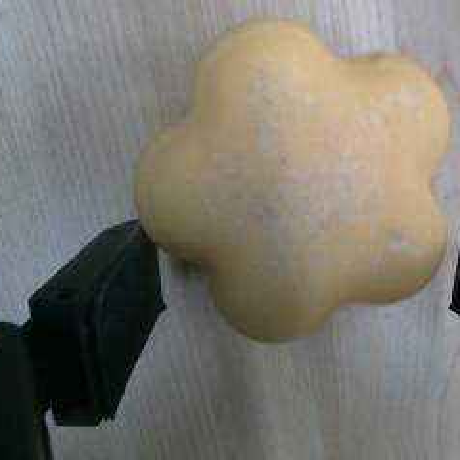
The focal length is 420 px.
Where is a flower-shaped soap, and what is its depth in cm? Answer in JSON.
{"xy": [284, 192], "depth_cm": 7.7}
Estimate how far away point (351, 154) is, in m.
0.078
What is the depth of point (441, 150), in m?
0.085
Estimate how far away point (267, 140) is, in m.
0.076
